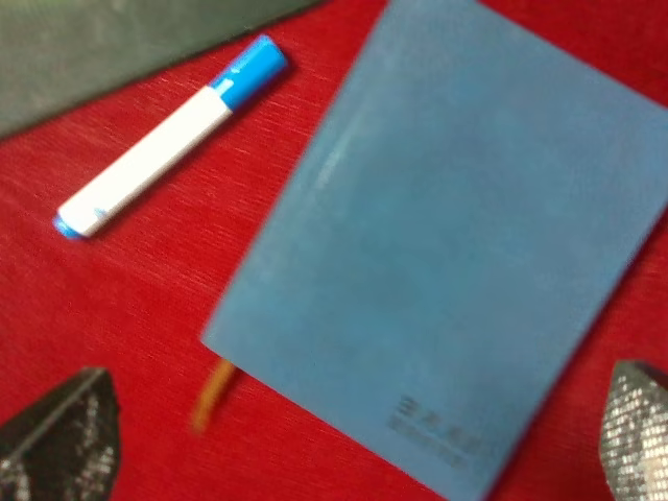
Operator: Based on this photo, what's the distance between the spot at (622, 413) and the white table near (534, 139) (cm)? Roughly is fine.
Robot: no white table in view
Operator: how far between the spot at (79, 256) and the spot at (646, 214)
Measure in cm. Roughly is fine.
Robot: 28
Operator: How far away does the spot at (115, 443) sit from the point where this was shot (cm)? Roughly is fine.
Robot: 12
